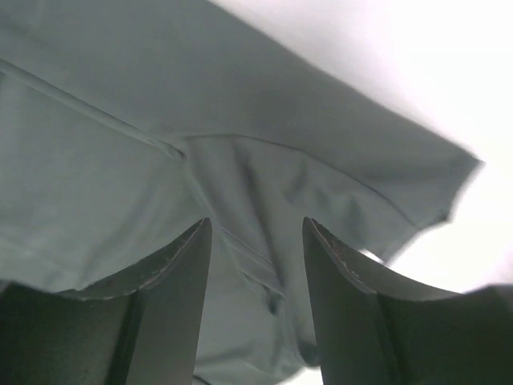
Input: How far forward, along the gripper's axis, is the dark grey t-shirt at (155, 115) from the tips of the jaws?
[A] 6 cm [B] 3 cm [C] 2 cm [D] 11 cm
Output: D
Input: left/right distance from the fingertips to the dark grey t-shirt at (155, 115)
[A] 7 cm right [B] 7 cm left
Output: B
